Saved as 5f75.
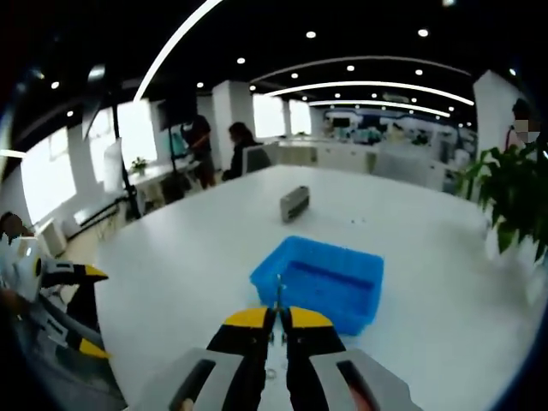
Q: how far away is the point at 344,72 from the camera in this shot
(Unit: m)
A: 3.155 meters
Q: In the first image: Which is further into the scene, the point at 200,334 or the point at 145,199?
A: The point at 145,199
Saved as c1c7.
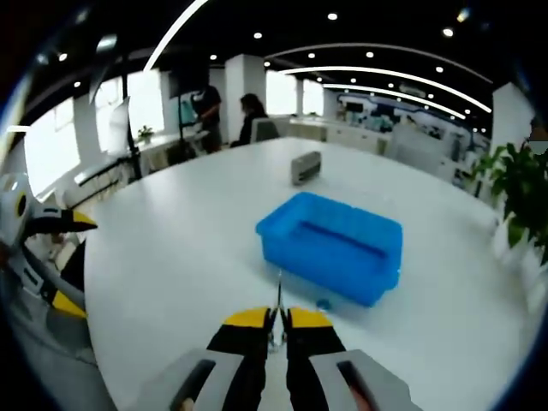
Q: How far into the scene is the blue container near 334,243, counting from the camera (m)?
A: 0.259 meters
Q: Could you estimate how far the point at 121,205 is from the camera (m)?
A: 0.380 meters
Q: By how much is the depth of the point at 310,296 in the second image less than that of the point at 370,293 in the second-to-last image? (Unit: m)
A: 0.052 meters
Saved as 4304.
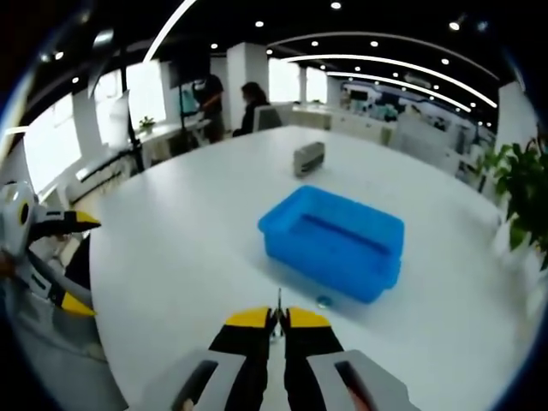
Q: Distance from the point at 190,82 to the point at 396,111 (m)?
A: 5.264 meters
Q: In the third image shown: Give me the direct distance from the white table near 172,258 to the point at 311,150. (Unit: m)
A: 0.369 meters
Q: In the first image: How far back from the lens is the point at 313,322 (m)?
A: 0.081 meters
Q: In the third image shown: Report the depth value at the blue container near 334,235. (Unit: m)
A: 0.267 meters
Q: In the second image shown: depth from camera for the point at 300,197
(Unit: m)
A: 0.282 meters
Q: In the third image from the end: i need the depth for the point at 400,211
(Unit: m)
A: 0.475 meters
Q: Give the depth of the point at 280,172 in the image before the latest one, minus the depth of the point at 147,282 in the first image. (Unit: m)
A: 0.236 meters
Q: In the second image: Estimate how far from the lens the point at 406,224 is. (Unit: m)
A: 0.300 meters
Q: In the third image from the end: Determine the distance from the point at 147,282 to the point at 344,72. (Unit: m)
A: 5.082 meters
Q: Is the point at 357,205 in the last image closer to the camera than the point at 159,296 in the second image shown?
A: No
